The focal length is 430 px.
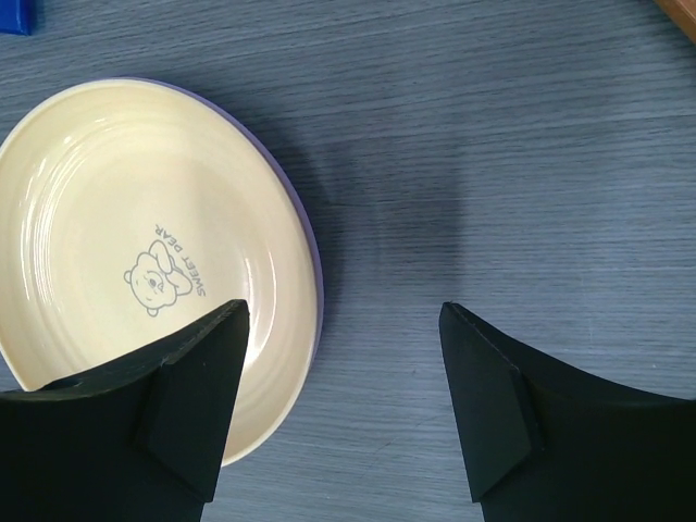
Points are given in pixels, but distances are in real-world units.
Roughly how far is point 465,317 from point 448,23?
130 mm

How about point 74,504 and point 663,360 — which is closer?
point 74,504

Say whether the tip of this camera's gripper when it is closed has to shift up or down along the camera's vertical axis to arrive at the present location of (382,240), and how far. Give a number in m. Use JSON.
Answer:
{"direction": "up", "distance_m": 0.028}

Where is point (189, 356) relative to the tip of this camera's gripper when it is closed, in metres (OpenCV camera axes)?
(-0.033, 0.004, -0.053)

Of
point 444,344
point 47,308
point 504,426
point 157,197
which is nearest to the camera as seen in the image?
point 504,426

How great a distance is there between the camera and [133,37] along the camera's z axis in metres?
0.216

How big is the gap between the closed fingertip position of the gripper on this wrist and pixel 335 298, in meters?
0.071

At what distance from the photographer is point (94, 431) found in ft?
0.200

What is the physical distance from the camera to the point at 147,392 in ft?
0.252

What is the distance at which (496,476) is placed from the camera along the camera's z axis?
0.094m

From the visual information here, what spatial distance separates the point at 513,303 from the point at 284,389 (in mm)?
115

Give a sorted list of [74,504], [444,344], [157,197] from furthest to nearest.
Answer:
[157,197], [444,344], [74,504]

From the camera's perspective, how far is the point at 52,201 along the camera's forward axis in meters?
0.228

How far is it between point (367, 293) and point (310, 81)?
0.347 feet

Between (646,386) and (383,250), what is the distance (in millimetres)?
136

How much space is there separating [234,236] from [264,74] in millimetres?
80

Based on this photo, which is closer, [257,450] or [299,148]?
[299,148]

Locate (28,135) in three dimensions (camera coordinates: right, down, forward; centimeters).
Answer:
(-15.8, -6.2, 20.8)

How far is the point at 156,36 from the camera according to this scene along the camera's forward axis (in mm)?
213

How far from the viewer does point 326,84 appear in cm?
19.8

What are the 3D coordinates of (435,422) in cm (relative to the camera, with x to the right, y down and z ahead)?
(4.5, 8.5, 22.2)

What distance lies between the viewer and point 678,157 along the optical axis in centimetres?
17.1

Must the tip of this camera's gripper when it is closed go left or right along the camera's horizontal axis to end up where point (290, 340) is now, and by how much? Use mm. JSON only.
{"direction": "left", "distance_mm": 25}

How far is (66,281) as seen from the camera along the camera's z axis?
240 millimetres

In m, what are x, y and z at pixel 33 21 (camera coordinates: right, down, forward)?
(-0.168, -0.127, 0.224)

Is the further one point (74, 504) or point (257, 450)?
point (257, 450)

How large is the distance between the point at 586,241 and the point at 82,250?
0.846 feet
